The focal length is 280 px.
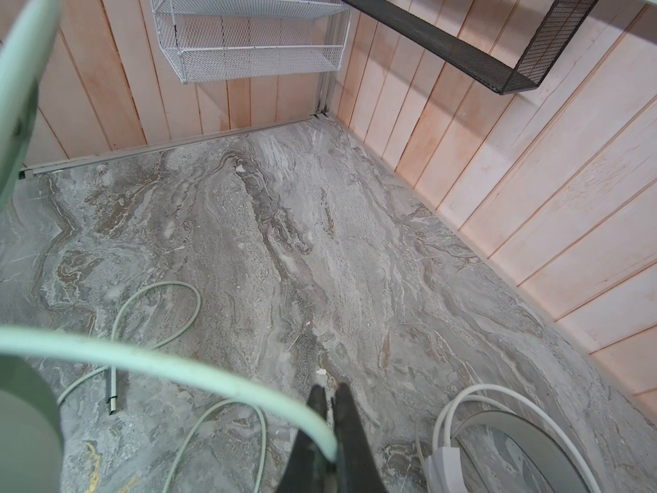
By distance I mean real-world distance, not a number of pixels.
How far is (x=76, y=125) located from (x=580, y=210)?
0.876 meters

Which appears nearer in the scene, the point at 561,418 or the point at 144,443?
the point at 144,443

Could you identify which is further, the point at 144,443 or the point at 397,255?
the point at 397,255

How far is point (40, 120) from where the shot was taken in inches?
18.64

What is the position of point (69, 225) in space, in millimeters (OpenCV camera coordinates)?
(-380, -29, 403)

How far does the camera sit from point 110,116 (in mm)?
529

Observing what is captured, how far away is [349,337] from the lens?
1.272 ft

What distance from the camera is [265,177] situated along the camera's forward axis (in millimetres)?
545

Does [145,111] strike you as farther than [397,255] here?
Yes

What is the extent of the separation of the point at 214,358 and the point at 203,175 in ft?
1.062

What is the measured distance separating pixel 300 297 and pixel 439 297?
0.231 meters

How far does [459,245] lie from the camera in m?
0.539

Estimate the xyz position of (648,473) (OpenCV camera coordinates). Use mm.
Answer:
(414, 272, 364)

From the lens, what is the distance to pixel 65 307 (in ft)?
1.114

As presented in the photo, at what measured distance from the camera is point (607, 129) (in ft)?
1.229

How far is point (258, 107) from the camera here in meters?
0.694

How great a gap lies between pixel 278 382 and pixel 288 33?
0.647 metres
